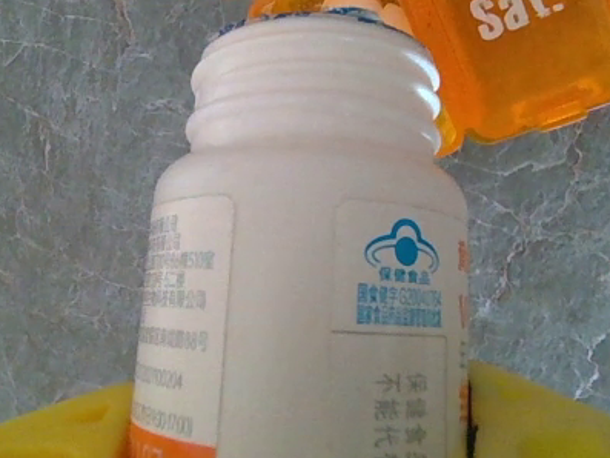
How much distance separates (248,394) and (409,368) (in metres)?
0.017

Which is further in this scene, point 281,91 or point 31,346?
point 31,346

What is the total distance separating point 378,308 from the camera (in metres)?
0.066

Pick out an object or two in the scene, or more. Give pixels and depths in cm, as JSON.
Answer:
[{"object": "pill organizer", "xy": [513, 0], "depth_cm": 9.0}, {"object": "uncapped white bottle", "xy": [314, 254], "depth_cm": 6.5}]

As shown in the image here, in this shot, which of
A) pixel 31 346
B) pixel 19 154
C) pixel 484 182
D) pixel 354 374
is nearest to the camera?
pixel 354 374

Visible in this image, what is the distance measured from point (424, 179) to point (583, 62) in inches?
1.60

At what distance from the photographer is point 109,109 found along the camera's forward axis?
147 millimetres

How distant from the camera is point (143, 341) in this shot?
7.5 cm

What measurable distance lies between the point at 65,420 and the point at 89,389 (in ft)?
0.454

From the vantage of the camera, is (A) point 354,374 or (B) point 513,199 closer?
(A) point 354,374

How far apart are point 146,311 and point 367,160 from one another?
33 mm

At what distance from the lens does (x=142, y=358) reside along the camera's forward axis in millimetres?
75

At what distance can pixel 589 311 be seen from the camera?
0.139m

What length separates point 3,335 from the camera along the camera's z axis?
0.203m

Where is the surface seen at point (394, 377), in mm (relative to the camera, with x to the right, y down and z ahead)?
(9, 16, 66)

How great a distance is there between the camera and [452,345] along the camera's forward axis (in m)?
0.071

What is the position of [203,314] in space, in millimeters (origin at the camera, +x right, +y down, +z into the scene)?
(-11, 9, 67)

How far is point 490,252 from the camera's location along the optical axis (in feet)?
0.455
